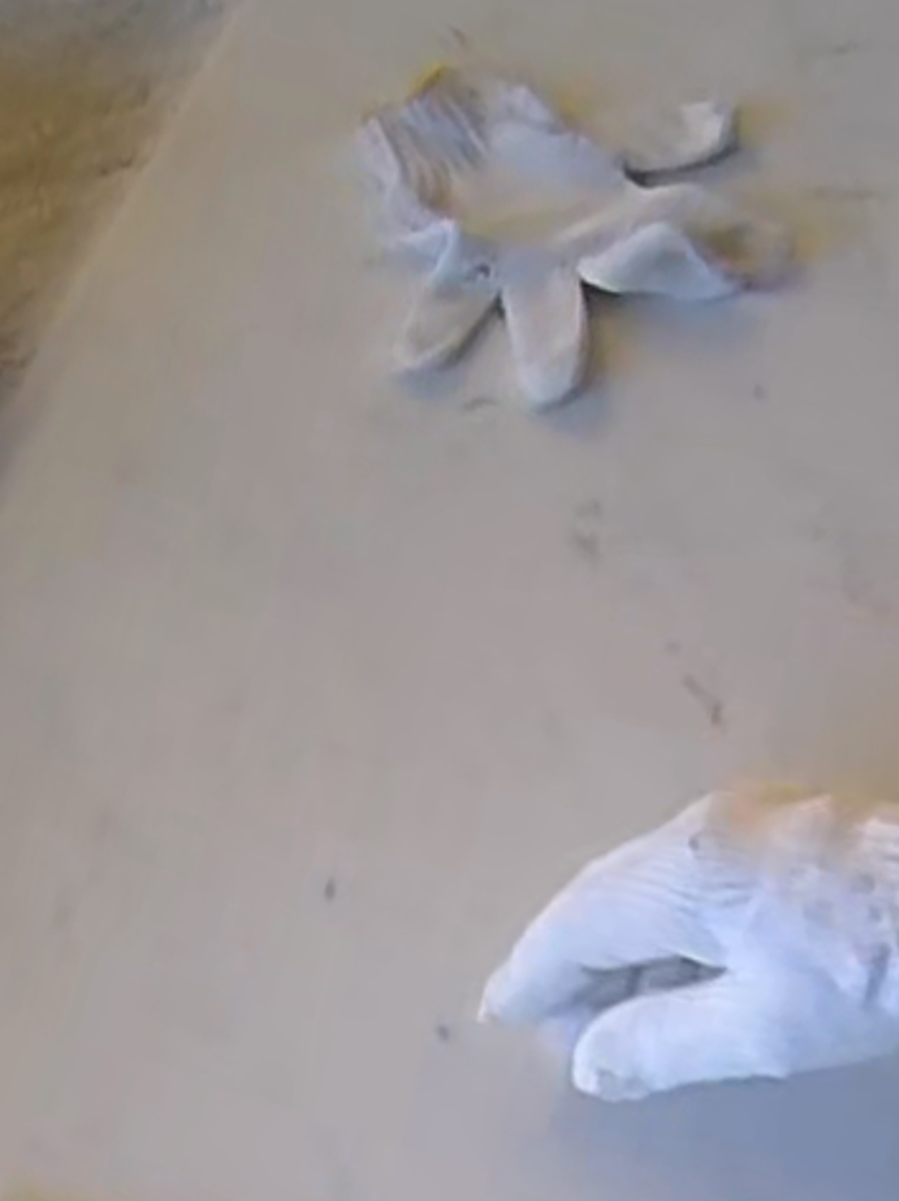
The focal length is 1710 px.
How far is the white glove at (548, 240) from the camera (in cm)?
70.3
